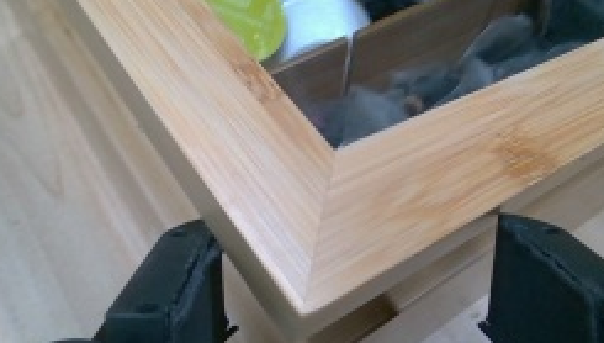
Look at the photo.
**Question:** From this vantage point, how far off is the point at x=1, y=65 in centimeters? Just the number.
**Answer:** 25.7

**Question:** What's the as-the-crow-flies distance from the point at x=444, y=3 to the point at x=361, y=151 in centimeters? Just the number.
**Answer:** 11.2

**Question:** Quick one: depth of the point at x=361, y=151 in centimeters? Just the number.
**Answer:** 9.7

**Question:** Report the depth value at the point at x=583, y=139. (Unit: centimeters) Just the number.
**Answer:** 11.1

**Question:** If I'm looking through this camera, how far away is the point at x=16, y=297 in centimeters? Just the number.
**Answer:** 19.4

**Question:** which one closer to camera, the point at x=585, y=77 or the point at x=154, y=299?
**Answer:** point at x=154, y=299

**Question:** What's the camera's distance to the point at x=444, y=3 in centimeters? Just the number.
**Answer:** 18.7

